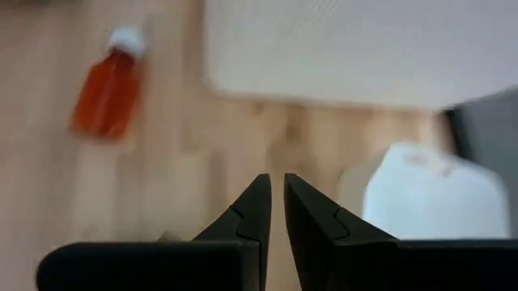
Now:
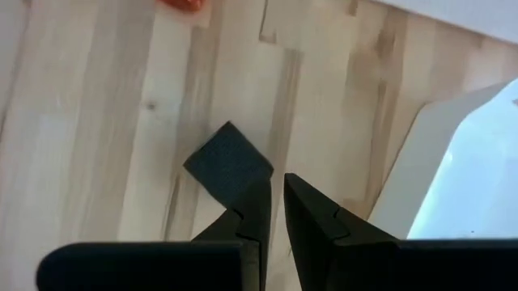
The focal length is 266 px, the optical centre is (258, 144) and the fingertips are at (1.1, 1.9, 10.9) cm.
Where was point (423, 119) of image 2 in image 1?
[344, 185]
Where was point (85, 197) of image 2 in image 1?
out of view
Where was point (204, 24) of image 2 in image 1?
[129, 150]
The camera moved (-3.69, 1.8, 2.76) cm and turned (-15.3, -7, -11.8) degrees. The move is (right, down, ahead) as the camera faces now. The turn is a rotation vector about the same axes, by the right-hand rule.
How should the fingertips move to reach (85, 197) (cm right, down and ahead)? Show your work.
In image 1: out of view, so can't triangulate
Estimated depth: about 21.9 cm
Right of the camera: about -14.4 cm
Down from the camera: about 4.5 cm
From the fingertips = (right, down, depth) - fingertips = (-14.4, 4.5, 21.9) - (1.1, 1.9, 10.9) = (-15.5, 2.6, 11.0) cm
Would the fingertips close on that exact spot? no
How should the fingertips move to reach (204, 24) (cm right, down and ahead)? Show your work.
In image 1: (129, 150)
Lens distortion: small
Corrected for the turn = (129, 150) rotated by (15.3, 7, 11.8) degrees = (171, 56)
Shift in x = 171 - 204 = -33 px
Pixels from centre = 171 - 258 = -87 px
Depth = (focal length * move right - pixels from centre * move ahead) / shift = (266 * (-3.69) - (-87) * 2.76) / (-33) = (-981.54 - (-240.12)) / (-33) = -741.42 / (-33) = 22.5 cm
Right of the camera = (x - centre x) * depth / focal length = (204 - 258) * 22.5 / 266 = -4.6 cm
Down from the camera = (y - centre y) * depth / focal length = (24 - 144) * 22.5 / 266 = -10.2 cm
From the fingertips = (right, down, depth) - fingertips = (-4.6, -10.2, 22.5) - (1.1, 1.9, 10.9) = (-5.7, -12.1, 11.6) cm
Would the fingertips close on that exact spot? no
